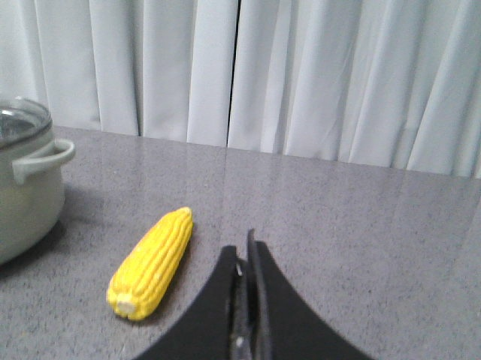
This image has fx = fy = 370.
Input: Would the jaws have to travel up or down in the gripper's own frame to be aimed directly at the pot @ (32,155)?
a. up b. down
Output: b.
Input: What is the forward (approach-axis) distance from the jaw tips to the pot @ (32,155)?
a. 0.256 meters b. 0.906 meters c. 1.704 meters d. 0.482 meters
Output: a.
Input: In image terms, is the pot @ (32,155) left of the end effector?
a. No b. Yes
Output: b.
